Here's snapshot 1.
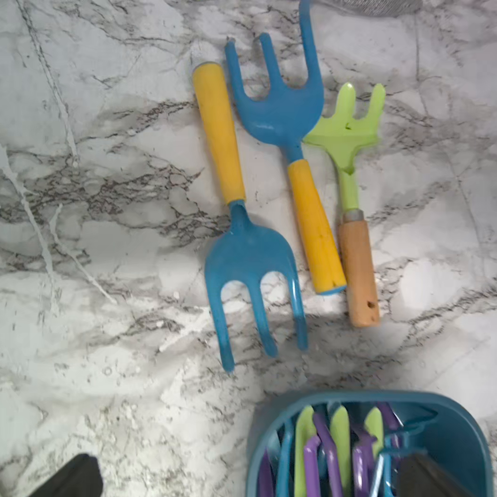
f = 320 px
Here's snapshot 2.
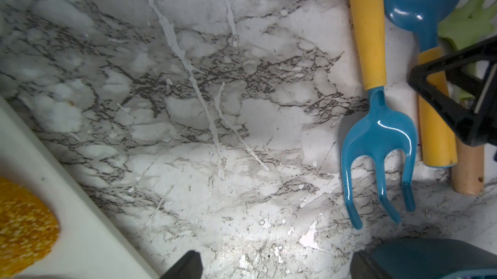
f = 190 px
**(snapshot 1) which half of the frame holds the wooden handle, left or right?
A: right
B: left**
A

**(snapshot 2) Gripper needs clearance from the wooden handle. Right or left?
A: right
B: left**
B

